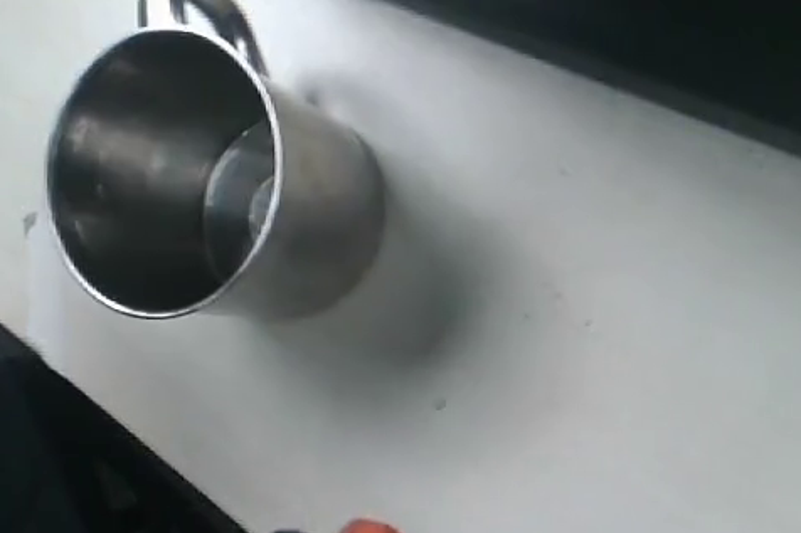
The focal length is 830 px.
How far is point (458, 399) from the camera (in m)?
0.284
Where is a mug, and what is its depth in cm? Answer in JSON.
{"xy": [302, 202], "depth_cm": 23.7}
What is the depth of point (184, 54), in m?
0.255
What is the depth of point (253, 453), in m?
0.322
